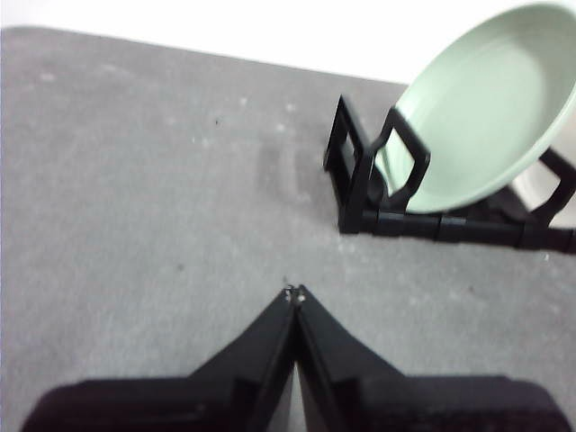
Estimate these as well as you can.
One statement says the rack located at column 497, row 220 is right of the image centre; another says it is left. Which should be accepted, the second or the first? the first
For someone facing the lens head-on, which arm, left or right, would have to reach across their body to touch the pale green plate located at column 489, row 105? right
